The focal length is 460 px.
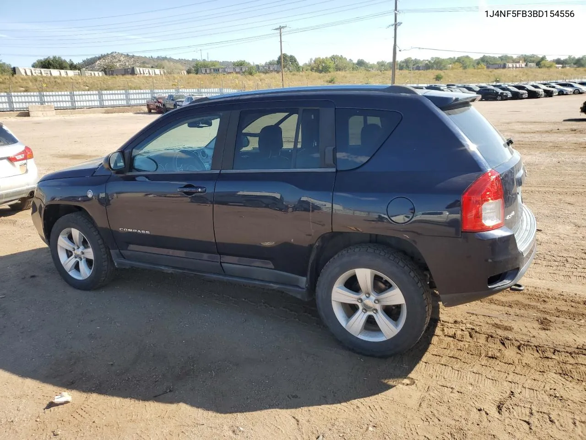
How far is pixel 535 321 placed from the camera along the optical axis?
388 cm

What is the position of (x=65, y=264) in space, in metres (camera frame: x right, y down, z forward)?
(-2.46, 0.48, 4.92)

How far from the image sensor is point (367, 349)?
11.4 feet

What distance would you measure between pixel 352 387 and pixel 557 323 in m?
1.96

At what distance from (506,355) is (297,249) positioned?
1773 mm

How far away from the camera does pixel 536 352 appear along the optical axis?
3451mm

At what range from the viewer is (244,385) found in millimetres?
3250

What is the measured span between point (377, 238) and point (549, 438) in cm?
162

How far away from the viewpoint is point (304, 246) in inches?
142

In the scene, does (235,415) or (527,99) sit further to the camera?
(527,99)

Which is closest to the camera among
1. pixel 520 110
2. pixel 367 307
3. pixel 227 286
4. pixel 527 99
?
pixel 367 307

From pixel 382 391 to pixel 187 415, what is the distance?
1321mm

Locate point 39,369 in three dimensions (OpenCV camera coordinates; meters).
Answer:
(-1.97, 1.16, 3.53)

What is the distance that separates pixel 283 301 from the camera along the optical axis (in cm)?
450

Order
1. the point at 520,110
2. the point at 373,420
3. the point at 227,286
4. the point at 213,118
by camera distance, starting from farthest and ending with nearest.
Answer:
1. the point at 520,110
2. the point at 227,286
3. the point at 213,118
4. the point at 373,420

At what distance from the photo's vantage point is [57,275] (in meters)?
5.29

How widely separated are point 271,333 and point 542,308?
2.45 meters

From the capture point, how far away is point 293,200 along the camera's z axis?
3.54 m

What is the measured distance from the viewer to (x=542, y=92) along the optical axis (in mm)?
47281

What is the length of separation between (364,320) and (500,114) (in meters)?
27.9

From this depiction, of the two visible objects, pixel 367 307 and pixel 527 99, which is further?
pixel 527 99

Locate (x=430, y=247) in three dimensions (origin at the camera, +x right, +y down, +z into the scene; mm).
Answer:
(947, 188, 3133)
